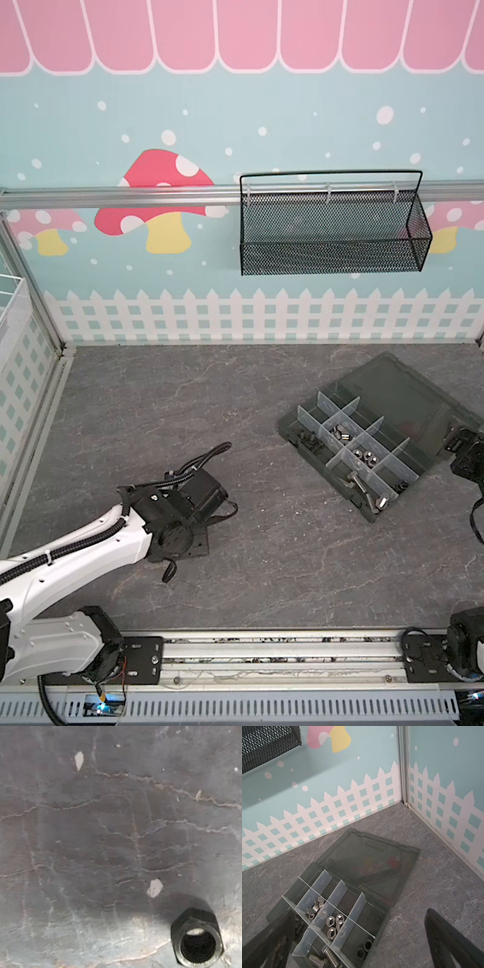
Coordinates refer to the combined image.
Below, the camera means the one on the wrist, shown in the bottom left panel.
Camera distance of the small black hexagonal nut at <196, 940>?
The depth is 0.134 meters.

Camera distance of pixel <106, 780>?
The depth is 0.131 meters.

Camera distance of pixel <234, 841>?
The depth is 0.128 meters.

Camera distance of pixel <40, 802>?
The depth is 0.138 meters.

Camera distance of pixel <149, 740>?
The depth is 0.125 meters.

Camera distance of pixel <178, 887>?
The depth is 0.136 meters.

